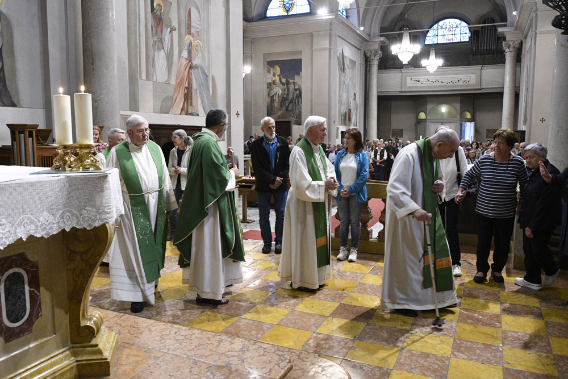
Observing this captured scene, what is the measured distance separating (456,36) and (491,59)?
246 cm

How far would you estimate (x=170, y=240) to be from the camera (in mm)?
6688

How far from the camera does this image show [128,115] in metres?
8.23

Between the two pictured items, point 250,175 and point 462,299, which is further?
point 250,175

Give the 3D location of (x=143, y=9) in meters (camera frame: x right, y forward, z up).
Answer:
(-2.66, 8.64, 3.39)

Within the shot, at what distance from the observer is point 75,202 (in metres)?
2.13

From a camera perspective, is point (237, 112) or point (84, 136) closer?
point (84, 136)

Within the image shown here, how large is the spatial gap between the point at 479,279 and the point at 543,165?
4.28 feet

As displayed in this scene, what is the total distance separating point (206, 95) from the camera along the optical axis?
10.9 metres

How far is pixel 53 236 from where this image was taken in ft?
7.38

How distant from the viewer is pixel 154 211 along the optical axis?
4090 millimetres

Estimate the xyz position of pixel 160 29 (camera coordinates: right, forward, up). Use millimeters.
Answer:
(-2484, 9188, 3220)

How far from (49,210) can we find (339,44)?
1825 centimetres

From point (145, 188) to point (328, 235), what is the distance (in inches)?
70.3

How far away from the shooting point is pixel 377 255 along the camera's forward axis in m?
5.85

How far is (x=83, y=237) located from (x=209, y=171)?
1.77 metres

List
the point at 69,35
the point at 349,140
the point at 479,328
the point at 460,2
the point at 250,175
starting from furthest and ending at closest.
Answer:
the point at 460,2 → the point at 250,175 → the point at 69,35 → the point at 349,140 → the point at 479,328

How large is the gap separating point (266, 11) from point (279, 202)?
15264 millimetres

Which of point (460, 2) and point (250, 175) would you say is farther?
point (460, 2)

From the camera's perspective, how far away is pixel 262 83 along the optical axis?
18.8m

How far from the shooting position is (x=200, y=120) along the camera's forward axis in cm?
1070

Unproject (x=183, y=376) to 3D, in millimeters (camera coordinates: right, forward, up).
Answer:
(-515, 2350, -961)

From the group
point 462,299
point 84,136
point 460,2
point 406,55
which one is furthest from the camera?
point 460,2
